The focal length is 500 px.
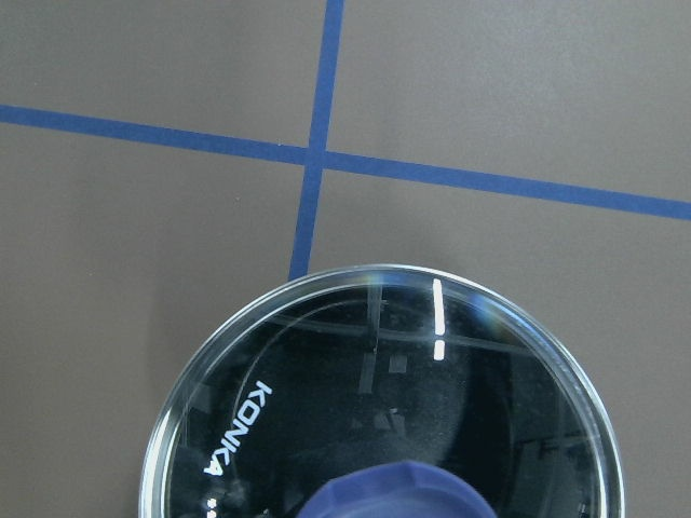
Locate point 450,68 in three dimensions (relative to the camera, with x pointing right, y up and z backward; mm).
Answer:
(59, 108, -280)

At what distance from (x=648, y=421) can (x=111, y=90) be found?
13.52 inches

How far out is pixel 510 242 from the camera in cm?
27.5

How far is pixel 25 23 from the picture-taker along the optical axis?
27.5 centimetres

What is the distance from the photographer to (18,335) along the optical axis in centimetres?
26.5

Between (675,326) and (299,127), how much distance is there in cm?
23.3

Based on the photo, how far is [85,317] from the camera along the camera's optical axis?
26.7 cm

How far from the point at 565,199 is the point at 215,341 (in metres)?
0.199

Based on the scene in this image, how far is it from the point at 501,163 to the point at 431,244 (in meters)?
0.060

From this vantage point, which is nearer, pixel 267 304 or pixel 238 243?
pixel 267 304

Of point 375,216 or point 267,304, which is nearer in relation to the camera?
point 267,304

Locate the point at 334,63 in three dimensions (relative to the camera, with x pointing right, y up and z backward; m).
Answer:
(-0.006, 0.110, -0.277)

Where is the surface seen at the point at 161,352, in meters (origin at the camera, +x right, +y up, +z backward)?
(-0.098, -0.049, -0.267)

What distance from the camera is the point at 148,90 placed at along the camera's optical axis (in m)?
0.274

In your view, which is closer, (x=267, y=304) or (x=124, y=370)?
(x=267, y=304)

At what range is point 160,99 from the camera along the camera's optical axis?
0.274 meters

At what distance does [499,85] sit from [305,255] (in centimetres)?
14.4

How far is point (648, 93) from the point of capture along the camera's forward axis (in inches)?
11.03

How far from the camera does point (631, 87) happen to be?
28.0 centimetres

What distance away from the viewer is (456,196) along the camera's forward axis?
276mm

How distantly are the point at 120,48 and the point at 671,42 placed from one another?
0.308 metres
